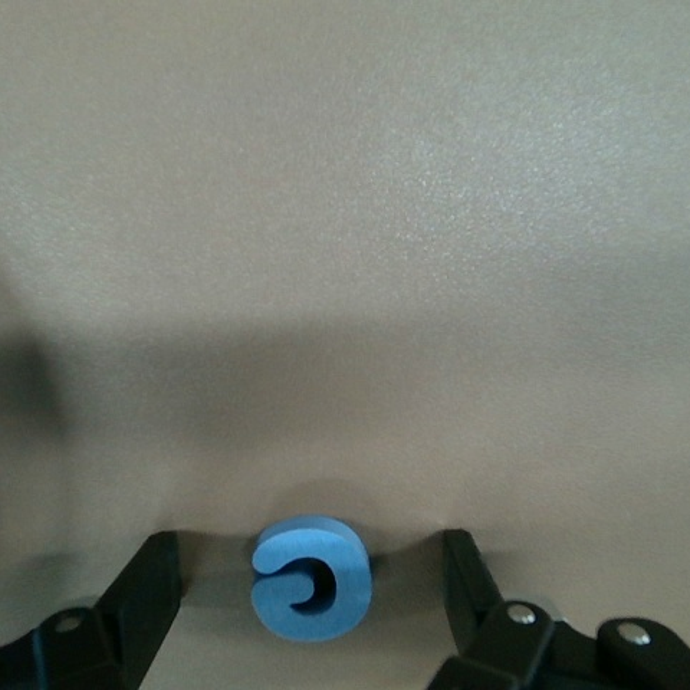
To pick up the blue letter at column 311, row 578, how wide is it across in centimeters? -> ~3.0cm
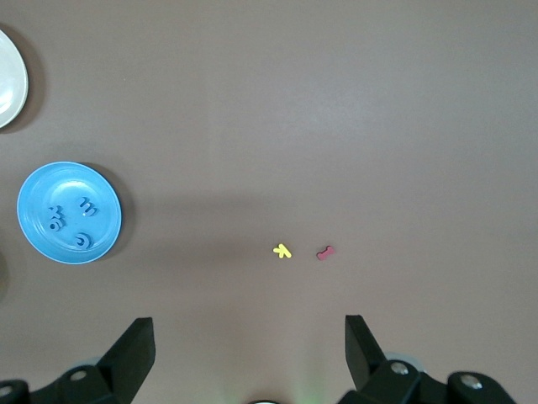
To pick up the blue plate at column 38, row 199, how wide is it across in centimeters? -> ~19.5cm
